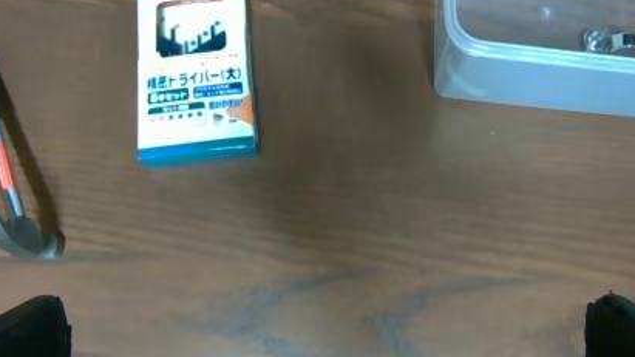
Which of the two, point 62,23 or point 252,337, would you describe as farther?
point 62,23

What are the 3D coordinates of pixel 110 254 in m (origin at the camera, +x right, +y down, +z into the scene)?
(-0.134, 0.048, 0.336)

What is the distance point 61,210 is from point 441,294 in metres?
0.256

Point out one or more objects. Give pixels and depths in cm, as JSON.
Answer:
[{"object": "small hammer", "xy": [2, 156], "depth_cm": 32.6}, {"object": "container", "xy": [618, 81], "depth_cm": 27.4}]

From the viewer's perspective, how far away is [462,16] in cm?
36.9

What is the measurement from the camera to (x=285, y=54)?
366 mm

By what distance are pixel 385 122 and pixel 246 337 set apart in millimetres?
168

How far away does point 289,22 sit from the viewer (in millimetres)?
373

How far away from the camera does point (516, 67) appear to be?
0.882ft

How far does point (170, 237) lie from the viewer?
33.7 centimetres

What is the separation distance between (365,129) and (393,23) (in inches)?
3.45

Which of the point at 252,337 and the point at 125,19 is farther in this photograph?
the point at 125,19

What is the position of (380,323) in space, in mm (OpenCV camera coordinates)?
(40, 90, 320)

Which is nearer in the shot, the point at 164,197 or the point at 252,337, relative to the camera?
the point at 252,337

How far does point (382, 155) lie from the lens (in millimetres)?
346

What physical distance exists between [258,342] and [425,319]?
0.105m

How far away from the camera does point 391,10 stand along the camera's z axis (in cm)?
37.3

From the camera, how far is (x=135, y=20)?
37.7 cm
